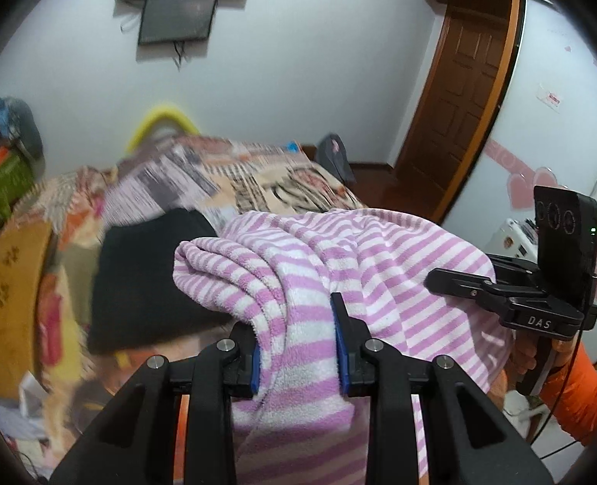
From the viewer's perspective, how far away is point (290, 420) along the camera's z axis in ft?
0.221

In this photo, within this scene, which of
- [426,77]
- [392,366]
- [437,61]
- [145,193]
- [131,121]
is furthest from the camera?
[426,77]

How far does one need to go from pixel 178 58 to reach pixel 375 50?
54.85 inches

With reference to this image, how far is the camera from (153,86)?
905mm

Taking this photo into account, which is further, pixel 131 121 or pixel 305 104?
pixel 305 104

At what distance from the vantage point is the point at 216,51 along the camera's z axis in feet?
3.065

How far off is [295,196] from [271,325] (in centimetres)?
48.5

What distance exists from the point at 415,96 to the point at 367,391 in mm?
2453

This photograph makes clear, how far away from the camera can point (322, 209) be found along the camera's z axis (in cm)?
51.6

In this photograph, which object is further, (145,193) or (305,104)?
(305,104)

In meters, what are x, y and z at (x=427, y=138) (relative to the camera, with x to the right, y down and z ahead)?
(1.175, -0.945, 1.779)

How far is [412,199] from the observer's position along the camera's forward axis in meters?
1.955

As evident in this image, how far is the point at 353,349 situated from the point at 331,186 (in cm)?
58.0

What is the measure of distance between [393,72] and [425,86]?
39.1 cm

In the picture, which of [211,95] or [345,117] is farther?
[345,117]

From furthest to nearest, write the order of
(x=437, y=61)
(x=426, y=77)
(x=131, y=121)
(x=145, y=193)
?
(x=426, y=77) > (x=437, y=61) > (x=131, y=121) > (x=145, y=193)

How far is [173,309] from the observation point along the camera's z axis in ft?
0.924

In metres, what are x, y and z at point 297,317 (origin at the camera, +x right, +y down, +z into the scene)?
(0.000, 0.028, 0.087)

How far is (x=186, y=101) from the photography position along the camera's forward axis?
3.530 ft

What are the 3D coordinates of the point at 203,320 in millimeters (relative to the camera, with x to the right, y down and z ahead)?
(-127, 104, 287)

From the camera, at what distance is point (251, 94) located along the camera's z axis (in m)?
1.243

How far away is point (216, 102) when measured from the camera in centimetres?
117.7

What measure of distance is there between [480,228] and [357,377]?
144.8cm
